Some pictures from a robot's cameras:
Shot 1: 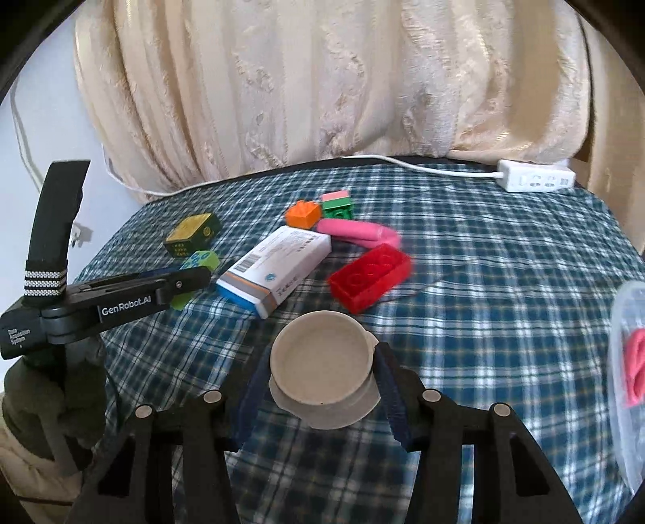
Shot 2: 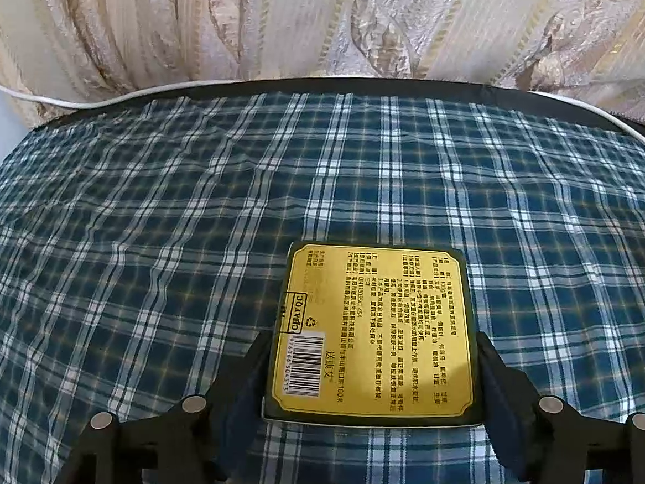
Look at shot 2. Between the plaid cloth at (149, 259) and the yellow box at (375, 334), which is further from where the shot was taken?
That would be the plaid cloth.
